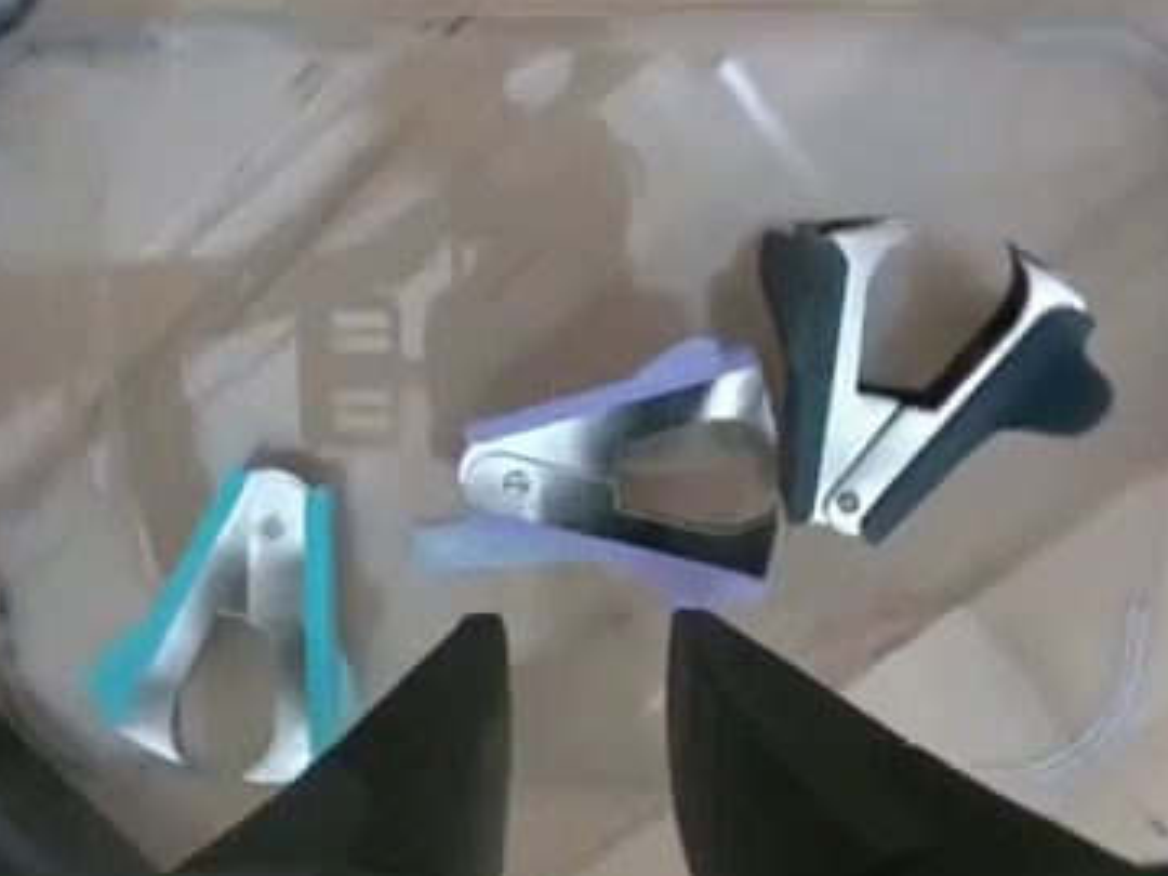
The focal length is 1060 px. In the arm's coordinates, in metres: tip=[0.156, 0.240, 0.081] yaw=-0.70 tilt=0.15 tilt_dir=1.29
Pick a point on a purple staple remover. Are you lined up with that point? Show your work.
Purple staple remover: pixel (549, 517)
Where the gripper would land: (581, 483)
Offset right in the image ≈ -0.006 m
Offset up in the image ≈ -0.007 m
Image right, in the arm's axes = (cos(yaw), sin(yaw)) = (cos(-0.70), sin(-0.70)) = (0.765, -0.644)
Image up, in the arm's axes = (-sin(yaw), cos(yaw)) = (0.644, 0.765)
Move = offset right × image right + offset up × image up = -0.006 × (0.765, -0.644) + (-0.007) × (0.644, 0.765) = (-0.009, -0.001) m
New position = tip + move = (0.156, 0.240) + (-0.009, -0.001) = (0.147, 0.239) m
Length of the move = √((-0.009)² + (-0.001)²) = 0.009 m
Lined up (within 0.02 m)? 0.009 < 0.02, so yes
